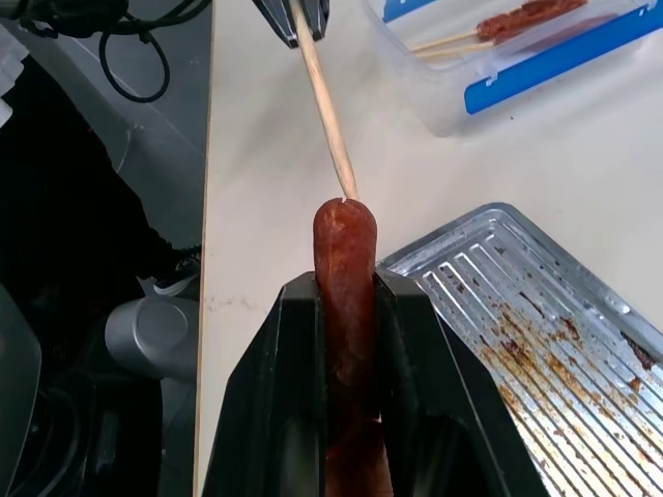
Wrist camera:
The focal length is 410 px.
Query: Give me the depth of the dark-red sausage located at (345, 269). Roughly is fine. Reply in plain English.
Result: The distance between the lens and the dark-red sausage located at (345, 269) is 3 in.
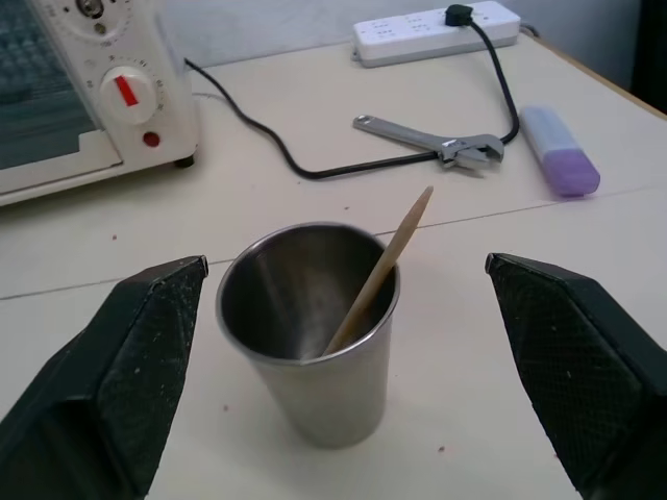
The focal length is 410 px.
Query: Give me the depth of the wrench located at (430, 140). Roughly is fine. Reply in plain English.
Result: The distance between the lens and the wrench located at (430, 140) is 14 in.
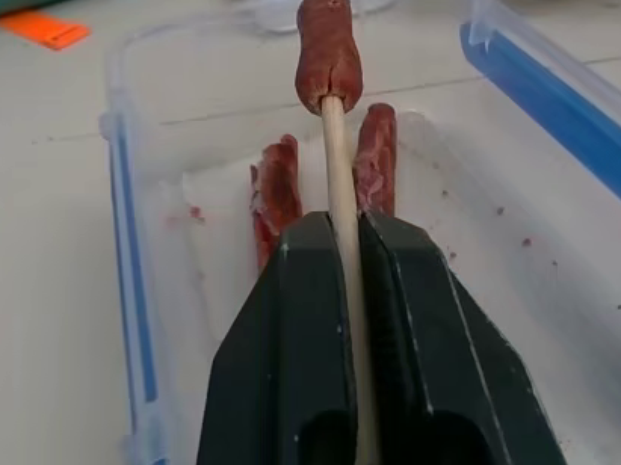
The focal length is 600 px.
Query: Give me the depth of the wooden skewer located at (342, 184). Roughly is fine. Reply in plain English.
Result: The distance between the lens and the wooden skewer located at (342, 184) is 4 in.
